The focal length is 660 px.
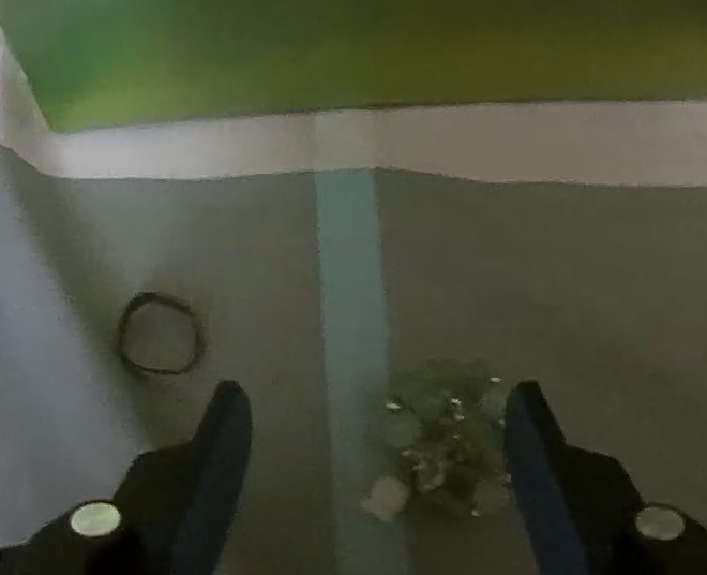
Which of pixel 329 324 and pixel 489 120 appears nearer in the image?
pixel 329 324

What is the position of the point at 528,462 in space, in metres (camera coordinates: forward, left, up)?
(0.100, -0.028, -0.028)

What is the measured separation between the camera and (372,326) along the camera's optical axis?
0.501 feet

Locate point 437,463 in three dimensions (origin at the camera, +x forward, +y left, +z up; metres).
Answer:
(0.140, -0.018, -0.039)

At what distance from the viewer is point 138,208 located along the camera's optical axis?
0.163 m

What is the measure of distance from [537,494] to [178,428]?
0.081 metres

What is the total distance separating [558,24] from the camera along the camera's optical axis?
0.498ft

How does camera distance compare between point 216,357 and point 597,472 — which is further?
point 216,357

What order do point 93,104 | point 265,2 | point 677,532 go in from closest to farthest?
point 677,532 < point 265,2 < point 93,104

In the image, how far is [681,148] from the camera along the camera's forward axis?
0.179 metres

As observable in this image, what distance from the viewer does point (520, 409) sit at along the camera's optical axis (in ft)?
0.350

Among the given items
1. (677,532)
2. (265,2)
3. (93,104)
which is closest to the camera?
(677,532)

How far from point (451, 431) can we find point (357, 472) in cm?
2.3

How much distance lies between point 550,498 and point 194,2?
0.402 feet

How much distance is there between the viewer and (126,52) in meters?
0.146

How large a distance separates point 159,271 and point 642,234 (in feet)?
0.413

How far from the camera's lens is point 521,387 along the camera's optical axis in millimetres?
111

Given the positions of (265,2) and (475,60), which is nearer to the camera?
(265,2)

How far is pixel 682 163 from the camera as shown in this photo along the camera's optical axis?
177mm

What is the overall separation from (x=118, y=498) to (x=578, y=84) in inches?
6.29

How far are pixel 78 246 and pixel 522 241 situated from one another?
0.371ft

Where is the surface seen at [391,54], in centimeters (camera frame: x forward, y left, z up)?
(15.8, -0.9, 5.8)

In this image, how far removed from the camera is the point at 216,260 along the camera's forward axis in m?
0.158
